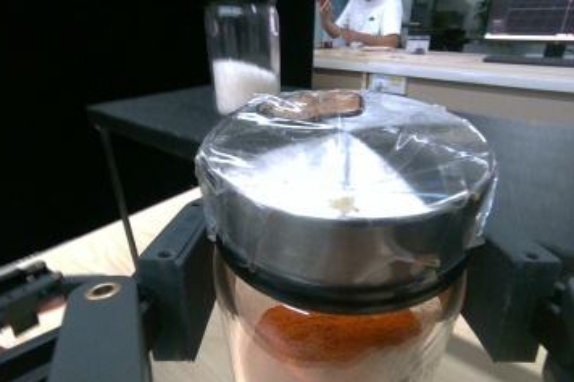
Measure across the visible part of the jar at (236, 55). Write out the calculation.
Physical span ≈ 5.4 cm
Opposite edges: (210, 57), (279, 54)
Span in the image = √((279 - 210)² + (57 - 54)²) = 69 px
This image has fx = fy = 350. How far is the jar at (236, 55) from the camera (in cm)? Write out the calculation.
Depth = focal length · physical span / span in the image = 350 · 5.4 / 69 = 27.4 cm
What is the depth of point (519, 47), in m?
1.859
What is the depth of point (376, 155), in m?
0.075
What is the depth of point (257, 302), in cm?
7.4
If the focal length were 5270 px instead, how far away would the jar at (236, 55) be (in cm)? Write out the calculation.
Depth = focal length · physical span / span in the image = 5270 · 5.4 / 69 = 412.4 cm
